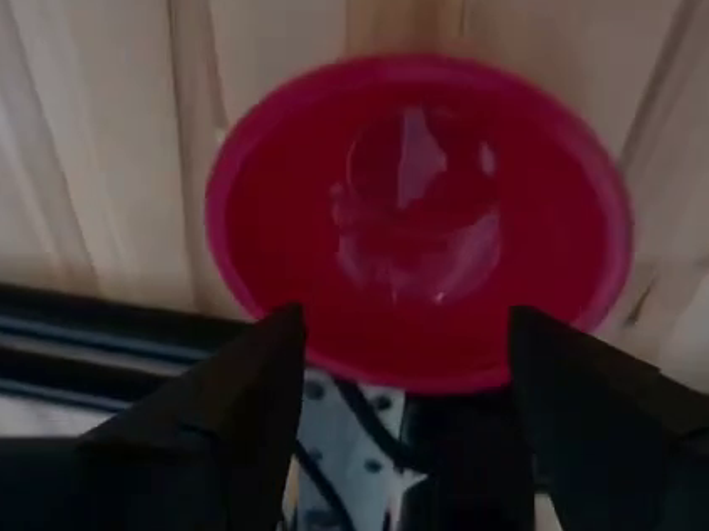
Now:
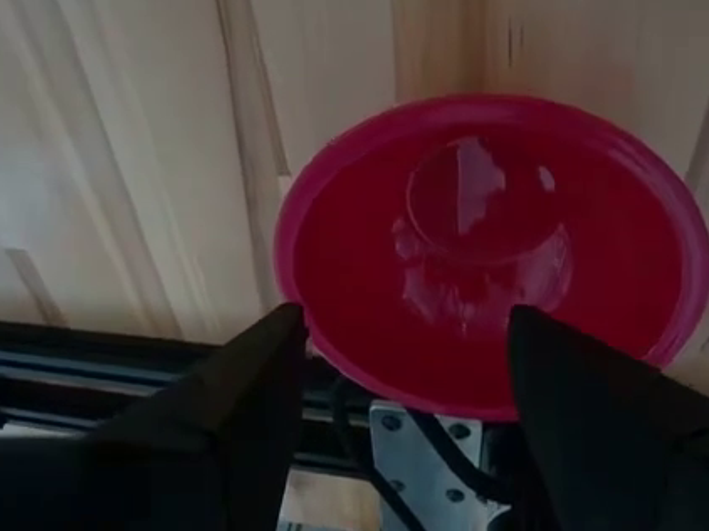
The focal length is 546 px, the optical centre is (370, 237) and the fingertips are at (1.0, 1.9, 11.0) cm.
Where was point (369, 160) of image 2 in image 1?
[310, 109]
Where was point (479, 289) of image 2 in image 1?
[412, 259]
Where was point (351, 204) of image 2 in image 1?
[289, 157]
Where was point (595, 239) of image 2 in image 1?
[528, 215]
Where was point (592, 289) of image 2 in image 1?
[521, 266]
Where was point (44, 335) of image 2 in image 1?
out of view
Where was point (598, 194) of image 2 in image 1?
[536, 169]
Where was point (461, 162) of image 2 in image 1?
[406, 130]
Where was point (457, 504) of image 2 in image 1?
[374, 474]
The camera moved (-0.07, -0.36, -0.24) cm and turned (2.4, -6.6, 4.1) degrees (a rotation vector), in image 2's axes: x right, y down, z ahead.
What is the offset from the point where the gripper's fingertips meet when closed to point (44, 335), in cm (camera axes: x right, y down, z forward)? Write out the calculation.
Same point in image 1: out of view, so can't triangulate
Estimated depth ≈ 29.6 cm
Right of the camera ≈ -17.9 cm
Down from the camera ≈ 5.4 cm
From the fingertips = (right, down, depth) − fingertips = (-17.9, 5.4, 29.6) − (1.0, 1.9, 11.0) = (-18.9, 3.5, 18.6) cm
Between the fingers? no
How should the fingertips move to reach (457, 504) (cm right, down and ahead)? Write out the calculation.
Same point in image 1: (374, 474)
Lens distortion: small
Without the rotation = (374, 474) rotated by (-2.4, 6.6, -4.1) degrees = (456, 501)
Shift in y = 501 − 504 = -3 px, too small to triangulate
Estimated depth ≈ 24.0 cm
Right of the camera ≈ 3.9 cm
Down from the camera ≈ 11.9 cm
From the fingertips = (right, down, depth) − fingertips = (3.9, 11.9, 24.0) − (1.0, 1.9, 11.0) = (2.9, 10.0, 13.0) cm
Between the fingers? no
